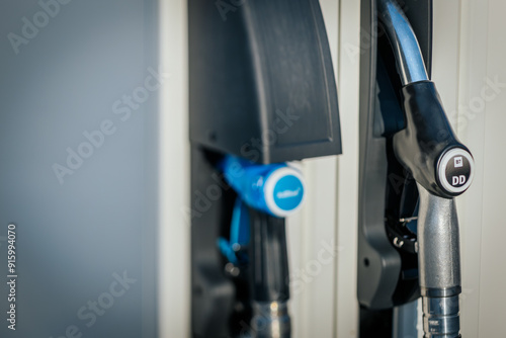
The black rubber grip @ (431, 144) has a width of 0.3 feet.
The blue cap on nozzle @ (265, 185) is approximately 0.2 feet in width.
